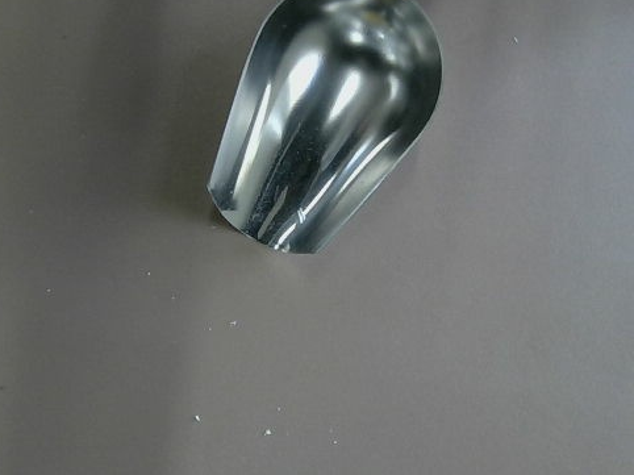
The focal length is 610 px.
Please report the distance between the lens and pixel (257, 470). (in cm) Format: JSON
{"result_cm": 34.3}
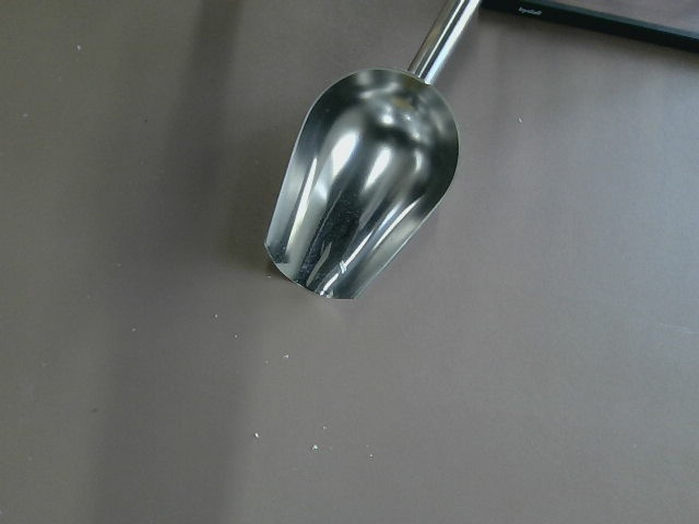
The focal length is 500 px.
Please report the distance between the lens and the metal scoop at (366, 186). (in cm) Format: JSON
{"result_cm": 32.0}
